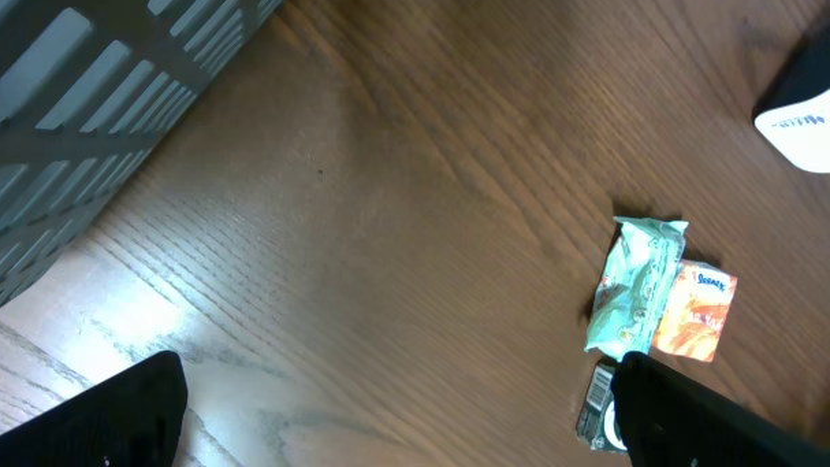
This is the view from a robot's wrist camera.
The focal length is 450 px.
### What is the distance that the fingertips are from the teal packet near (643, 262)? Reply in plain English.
Distance from the fingertips to the teal packet near (643, 262): 30.0 cm.

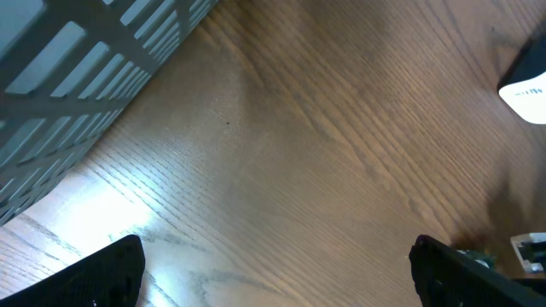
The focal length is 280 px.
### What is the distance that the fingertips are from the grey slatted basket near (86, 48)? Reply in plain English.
Distance from the fingertips to the grey slatted basket: 10.8 cm.

